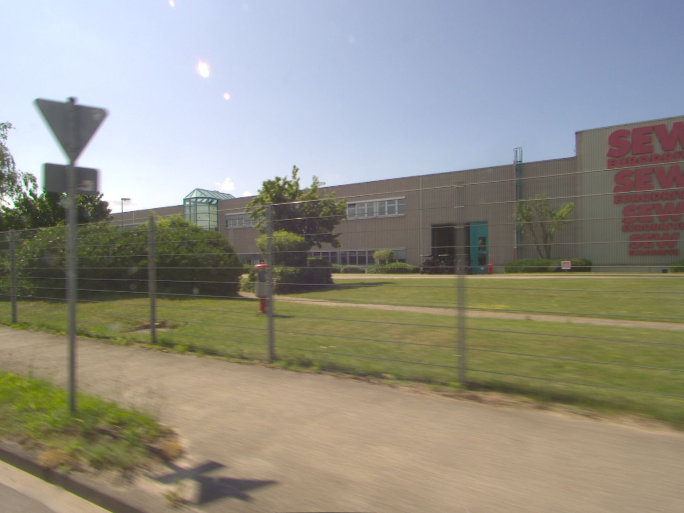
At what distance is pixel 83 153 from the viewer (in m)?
3.54

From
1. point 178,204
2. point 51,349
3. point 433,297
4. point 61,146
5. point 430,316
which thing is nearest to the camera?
point 61,146

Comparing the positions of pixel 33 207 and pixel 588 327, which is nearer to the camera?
pixel 588 327

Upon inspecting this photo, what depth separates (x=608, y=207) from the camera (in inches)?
1482

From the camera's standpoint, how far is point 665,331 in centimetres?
693

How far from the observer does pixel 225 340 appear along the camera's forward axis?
283 inches

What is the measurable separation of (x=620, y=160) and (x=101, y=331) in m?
41.8

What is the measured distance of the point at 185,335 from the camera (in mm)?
7626

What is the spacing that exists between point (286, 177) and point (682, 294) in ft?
48.8

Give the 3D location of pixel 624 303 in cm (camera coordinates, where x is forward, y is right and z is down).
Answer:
(1123, 735, 118)

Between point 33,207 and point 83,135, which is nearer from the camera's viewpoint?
point 83,135

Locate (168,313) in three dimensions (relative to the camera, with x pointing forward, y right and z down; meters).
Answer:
(9.90, -4.18, 1.30)

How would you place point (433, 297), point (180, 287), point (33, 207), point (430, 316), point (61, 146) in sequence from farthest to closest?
point (33, 207), point (433, 297), point (180, 287), point (430, 316), point (61, 146)

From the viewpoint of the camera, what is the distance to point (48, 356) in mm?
6276

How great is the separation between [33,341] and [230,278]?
5.99 meters

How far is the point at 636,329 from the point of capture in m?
7.25

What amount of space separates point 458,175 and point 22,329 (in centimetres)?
4110

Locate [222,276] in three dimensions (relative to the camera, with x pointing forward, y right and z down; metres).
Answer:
(12.72, -3.68, 0.58)

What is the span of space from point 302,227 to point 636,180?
103 feet

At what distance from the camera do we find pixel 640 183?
1435 inches

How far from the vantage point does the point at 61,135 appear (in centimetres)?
346

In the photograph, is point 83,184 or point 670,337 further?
point 670,337

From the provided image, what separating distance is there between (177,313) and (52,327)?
2495 millimetres
